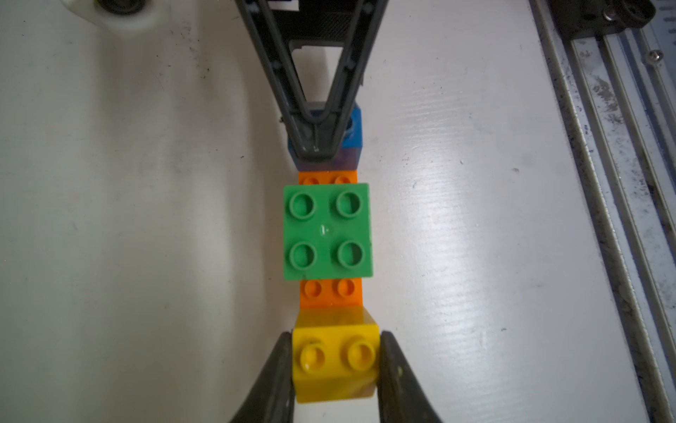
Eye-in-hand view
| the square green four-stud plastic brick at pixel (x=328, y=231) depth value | 8.8 cm |
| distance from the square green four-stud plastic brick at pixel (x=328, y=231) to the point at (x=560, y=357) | 20.3 cm |
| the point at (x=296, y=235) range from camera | 8.8 cm |
